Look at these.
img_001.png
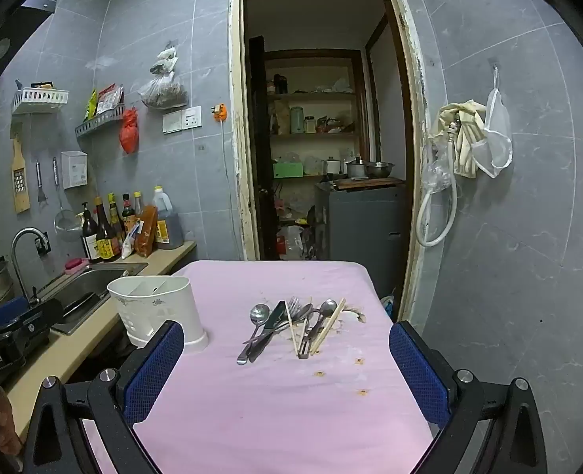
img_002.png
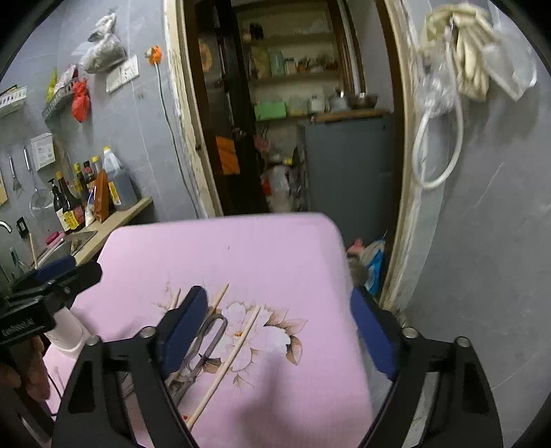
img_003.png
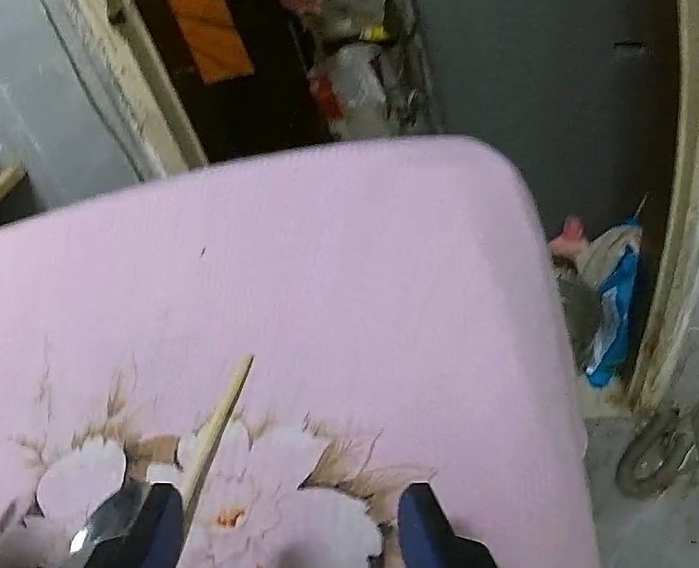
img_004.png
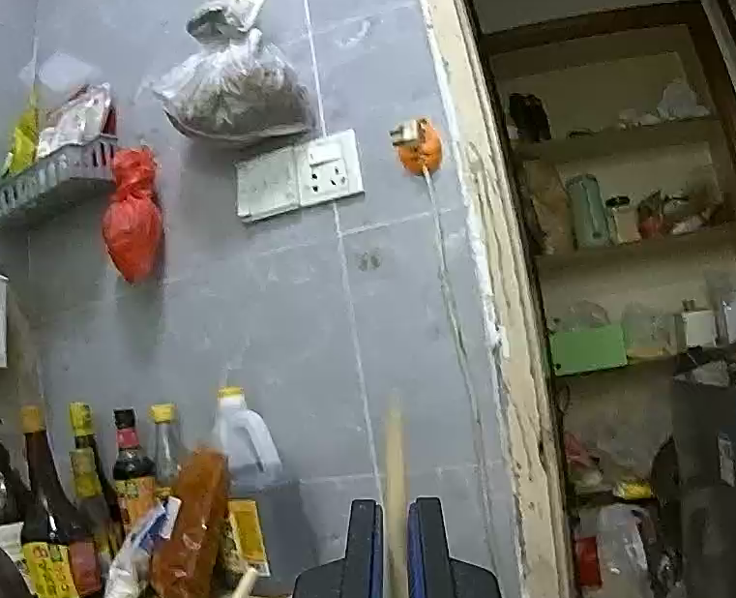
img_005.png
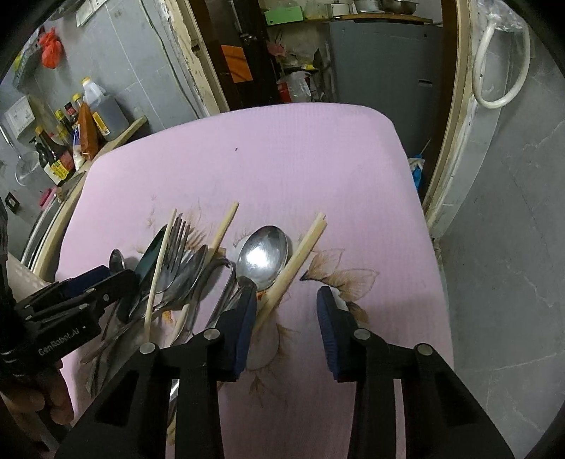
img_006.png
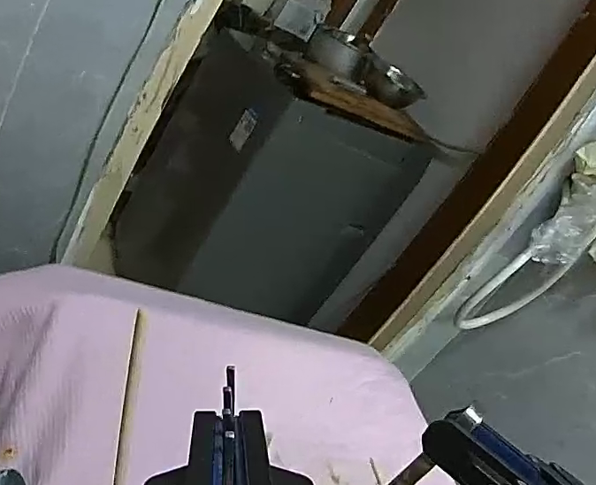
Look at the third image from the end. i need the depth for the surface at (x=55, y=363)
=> ~895 mm.
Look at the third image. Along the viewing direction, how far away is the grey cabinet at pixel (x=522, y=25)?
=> ~796 mm.
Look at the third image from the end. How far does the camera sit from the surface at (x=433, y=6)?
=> ~736 mm.
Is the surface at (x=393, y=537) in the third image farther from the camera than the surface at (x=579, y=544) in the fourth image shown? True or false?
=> False.
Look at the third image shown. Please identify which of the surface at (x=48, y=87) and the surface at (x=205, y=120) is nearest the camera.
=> The surface at (x=48, y=87).
